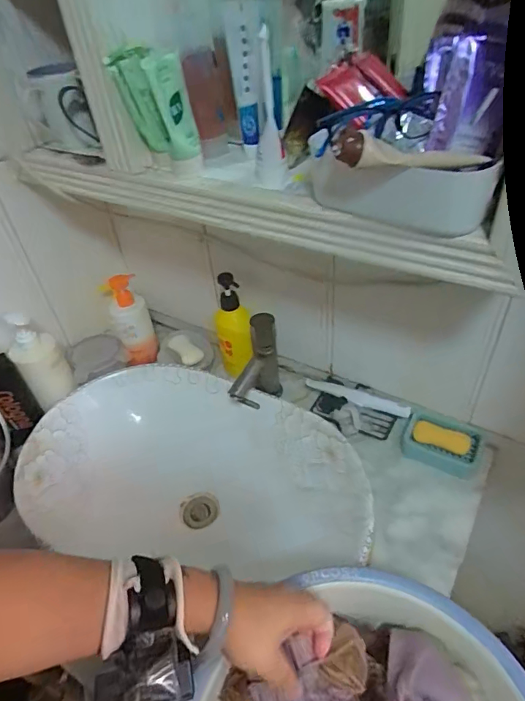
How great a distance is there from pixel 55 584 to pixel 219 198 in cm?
43.4

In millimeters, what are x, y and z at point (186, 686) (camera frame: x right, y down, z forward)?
(-57, 251, 351)

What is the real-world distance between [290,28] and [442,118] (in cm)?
98.1

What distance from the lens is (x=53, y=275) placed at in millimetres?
781

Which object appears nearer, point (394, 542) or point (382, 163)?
point (382, 163)

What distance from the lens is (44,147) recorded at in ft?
2.401

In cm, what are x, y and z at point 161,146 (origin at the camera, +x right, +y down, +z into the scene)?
(-13.0, -26.2, 60.4)

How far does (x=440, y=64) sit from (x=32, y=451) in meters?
0.794

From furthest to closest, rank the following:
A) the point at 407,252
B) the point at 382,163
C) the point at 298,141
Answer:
the point at 298,141 → the point at 407,252 → the point at 382,163

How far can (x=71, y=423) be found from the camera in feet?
2.857

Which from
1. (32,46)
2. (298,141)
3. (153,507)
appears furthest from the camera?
(153,507)

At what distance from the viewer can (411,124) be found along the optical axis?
1.541 feet

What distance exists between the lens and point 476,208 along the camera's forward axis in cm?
42.0

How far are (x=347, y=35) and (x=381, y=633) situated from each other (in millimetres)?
732

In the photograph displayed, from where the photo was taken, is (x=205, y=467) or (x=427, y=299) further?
(x=205, y=467)

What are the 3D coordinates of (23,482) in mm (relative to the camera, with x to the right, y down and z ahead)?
(-379, 209, 743)

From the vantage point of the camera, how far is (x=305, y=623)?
41.4 cm

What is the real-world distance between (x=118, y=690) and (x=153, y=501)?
0.524 m

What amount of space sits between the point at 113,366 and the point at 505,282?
748 mm

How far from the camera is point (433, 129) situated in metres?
0.462

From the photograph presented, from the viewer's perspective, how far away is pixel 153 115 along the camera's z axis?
570 mm

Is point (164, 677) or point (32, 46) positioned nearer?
point (164, 677)

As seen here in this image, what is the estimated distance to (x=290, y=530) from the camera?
0.778 m
